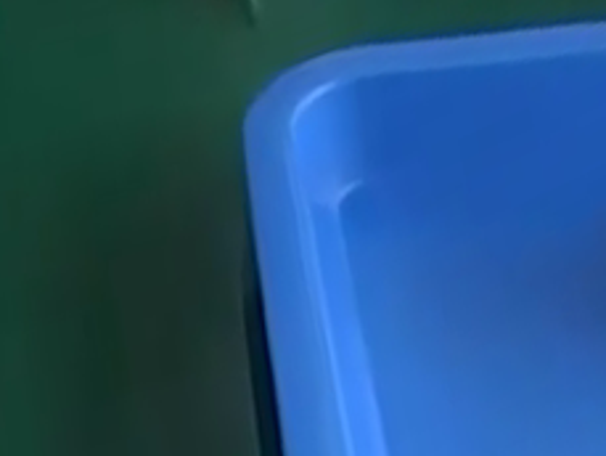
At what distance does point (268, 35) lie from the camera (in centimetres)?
51.4

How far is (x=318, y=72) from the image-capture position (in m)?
0.427

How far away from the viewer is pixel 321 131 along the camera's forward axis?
0.421 m

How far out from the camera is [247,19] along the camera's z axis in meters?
0.514

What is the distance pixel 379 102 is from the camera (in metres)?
0.424

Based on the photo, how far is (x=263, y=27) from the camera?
514 millimetres
